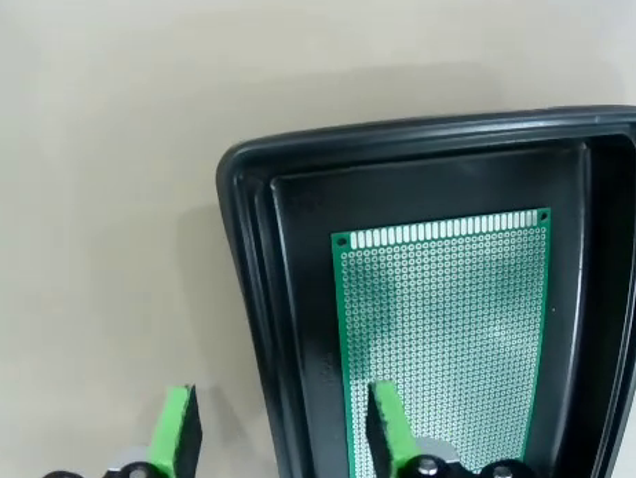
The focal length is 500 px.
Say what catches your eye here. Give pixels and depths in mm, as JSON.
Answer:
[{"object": "shallow black plastic tray", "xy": [252, 276], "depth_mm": 129}]

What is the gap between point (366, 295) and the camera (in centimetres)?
16.6

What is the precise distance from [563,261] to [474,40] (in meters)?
0.09

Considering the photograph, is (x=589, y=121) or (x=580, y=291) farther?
(x=580, y=291)

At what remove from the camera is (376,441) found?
12.8cm

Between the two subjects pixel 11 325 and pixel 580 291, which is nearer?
pixel 11 325

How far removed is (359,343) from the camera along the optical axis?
171mm

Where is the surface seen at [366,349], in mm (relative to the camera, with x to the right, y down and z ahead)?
(17, 39, 172)

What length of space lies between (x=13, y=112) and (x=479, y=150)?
0.497ft

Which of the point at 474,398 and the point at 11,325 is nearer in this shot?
the point at 11,325

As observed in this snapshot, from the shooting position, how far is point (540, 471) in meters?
0.20

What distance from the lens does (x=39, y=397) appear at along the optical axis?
0.534 ft

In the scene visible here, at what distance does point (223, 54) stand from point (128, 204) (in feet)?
0.18

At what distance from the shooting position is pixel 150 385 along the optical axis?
167mm

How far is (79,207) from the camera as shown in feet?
0.48

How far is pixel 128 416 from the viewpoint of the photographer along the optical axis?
6.66 inches

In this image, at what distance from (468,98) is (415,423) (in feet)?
0.40

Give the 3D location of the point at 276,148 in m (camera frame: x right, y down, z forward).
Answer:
(-0.010, -0.022, 0.121)
